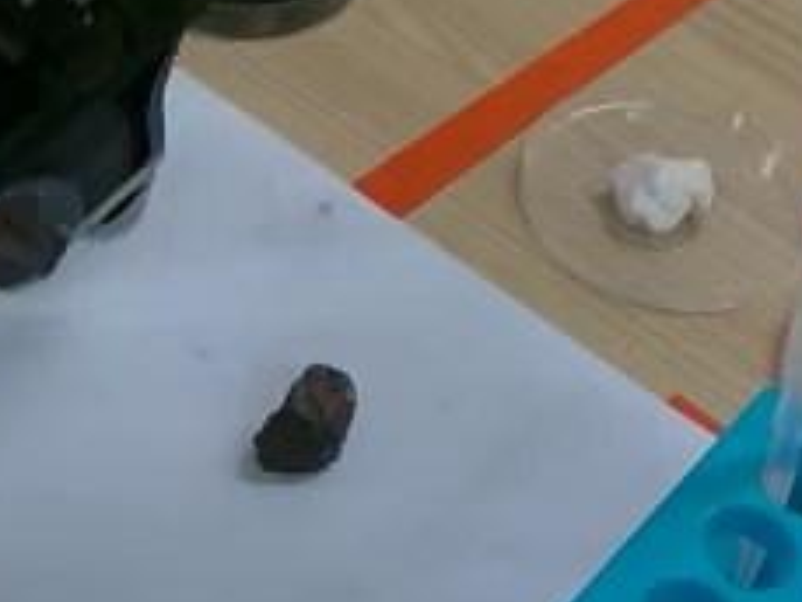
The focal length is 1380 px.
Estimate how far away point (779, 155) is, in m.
0.46
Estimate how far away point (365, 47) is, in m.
0.46
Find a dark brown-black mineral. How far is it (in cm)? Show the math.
Pixel: (302, 435)
Endpoints: (275, 474), (348, 376)
Span in the image = √((348 - 275)² + (474 - 376)²) = 122 px
True span ≈ 2.9 cm
Depth = focal length · true span / span in the image = 1380 · 2.9 / 122 = 32.8 cm
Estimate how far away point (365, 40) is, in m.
0.46
